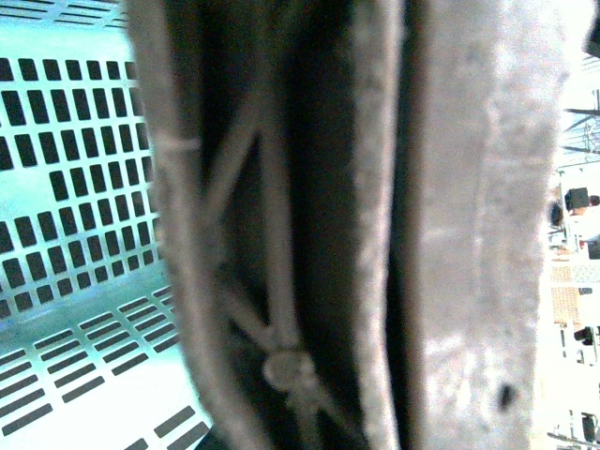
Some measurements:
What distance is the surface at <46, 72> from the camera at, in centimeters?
23.1 centimeters
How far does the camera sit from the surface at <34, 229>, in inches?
9.7 inches
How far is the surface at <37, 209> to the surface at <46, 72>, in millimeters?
87 millimeters
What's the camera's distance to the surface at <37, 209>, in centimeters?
24.6 centimeters
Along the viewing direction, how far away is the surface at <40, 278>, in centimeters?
25.5 centimeters
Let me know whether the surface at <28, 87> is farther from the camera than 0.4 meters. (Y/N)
N
